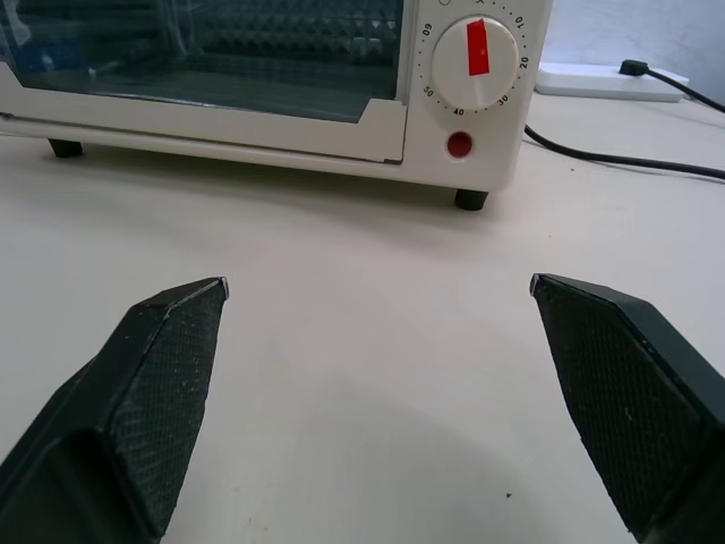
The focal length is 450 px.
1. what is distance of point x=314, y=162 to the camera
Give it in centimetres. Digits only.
24.4
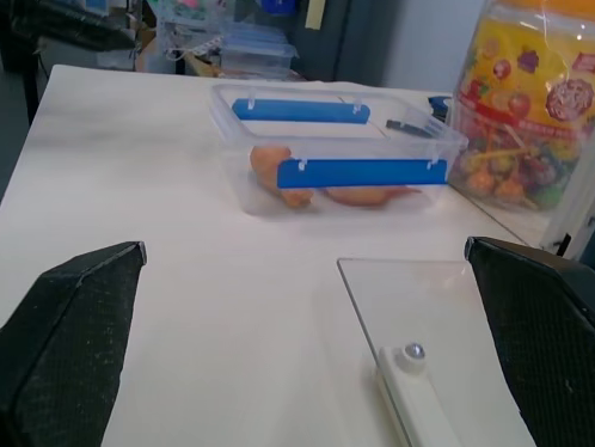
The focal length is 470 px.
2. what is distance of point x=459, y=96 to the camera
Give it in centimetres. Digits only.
46.4
